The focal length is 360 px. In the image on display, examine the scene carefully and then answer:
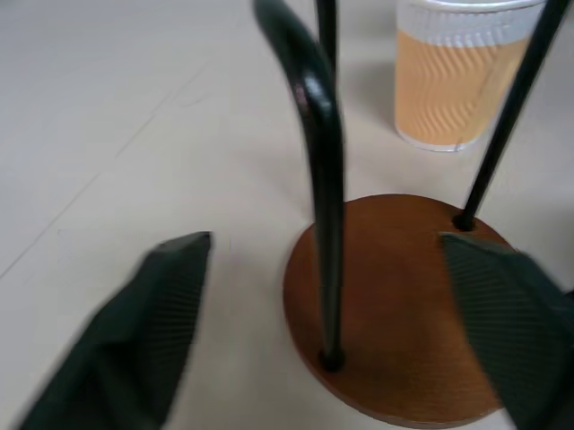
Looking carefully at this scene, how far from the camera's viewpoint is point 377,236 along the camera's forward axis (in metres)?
0.17

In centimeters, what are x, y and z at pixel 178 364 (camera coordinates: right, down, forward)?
(-2.5, 3.3, 7.9)

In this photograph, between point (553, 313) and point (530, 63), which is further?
point (530, 63)

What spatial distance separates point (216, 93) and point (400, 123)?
0.479ft

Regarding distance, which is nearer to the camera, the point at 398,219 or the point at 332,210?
the point at 332,210

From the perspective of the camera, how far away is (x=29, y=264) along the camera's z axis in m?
0.19

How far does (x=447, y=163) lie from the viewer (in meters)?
0.20

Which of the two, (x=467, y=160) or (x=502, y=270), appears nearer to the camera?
(x=502, y=270)

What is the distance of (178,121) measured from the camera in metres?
0.26

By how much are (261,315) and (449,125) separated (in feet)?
0.48

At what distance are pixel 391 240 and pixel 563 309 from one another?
0.10 m

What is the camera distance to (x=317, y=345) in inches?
5.43

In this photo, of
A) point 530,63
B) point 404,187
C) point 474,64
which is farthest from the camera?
point 404,187

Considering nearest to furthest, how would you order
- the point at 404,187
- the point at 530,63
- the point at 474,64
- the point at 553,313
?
the point at 553,313
the point at 530,63
the point at 474,64
the point at 404,187

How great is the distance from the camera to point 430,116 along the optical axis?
19.7cm

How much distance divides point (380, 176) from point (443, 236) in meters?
0.10

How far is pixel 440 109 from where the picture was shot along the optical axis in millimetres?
190

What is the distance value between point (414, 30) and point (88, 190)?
211 millimetres

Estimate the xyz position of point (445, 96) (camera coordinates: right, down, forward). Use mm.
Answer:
(82, -64, 183)

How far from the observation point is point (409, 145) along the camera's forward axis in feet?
0.72

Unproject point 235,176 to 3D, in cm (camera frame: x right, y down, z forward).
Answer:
(-3.2, -2.5, 21.5)

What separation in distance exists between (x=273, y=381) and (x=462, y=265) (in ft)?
0.28

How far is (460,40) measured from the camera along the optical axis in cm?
15.9
